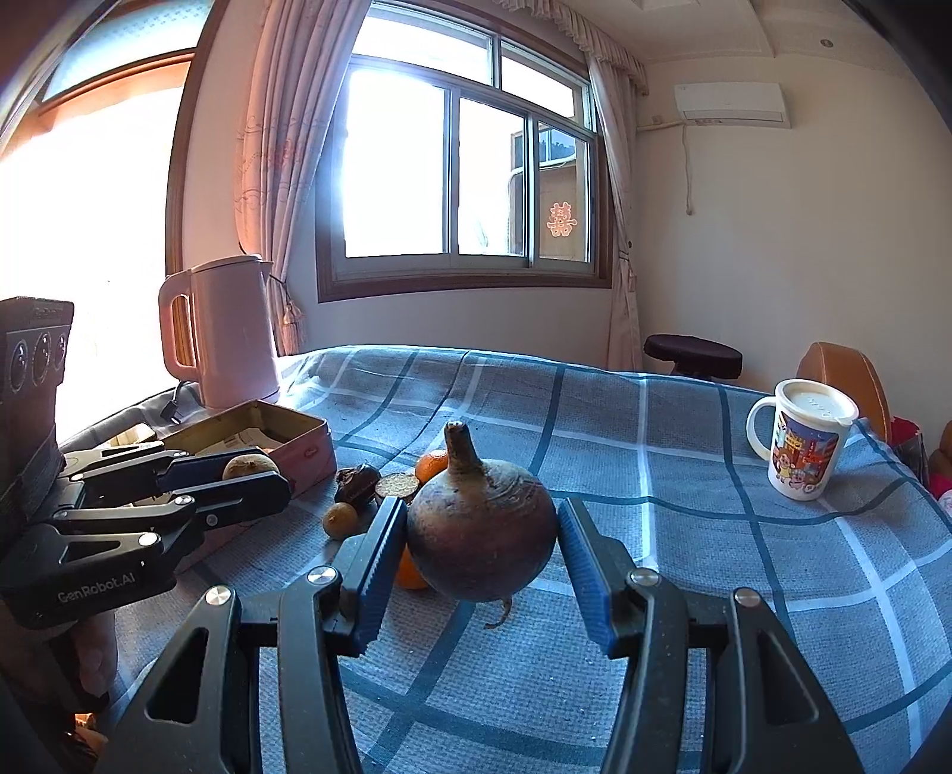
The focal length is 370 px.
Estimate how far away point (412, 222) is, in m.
1.398
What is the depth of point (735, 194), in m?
1.591
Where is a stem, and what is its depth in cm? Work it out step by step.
Location: (464, 461)
Opposite edges: (461, 421), (466, 473)
Apparent size = sqrt((466 - 461)**2 + (473 - 421)**2) = 52 px
Real size ~ 1.6 cm
Distance from the camera = focal length * real size / apparent size = 370 * 1.6 / 52 = 11.4 cm
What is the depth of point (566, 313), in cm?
203.4
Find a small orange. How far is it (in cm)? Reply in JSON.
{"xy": [408, 576], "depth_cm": 19.0}
